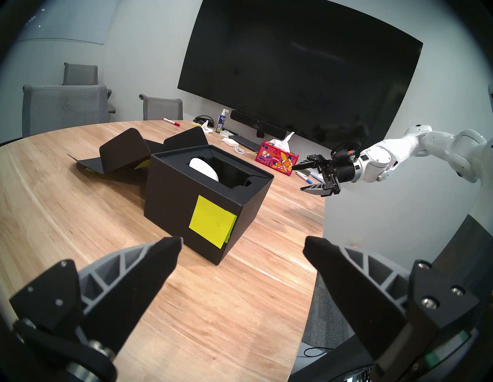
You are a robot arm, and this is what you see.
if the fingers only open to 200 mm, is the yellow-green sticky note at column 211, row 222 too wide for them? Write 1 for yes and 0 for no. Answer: 0
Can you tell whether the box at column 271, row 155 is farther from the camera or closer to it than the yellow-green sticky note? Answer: farther
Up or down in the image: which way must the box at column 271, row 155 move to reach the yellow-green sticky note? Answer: down
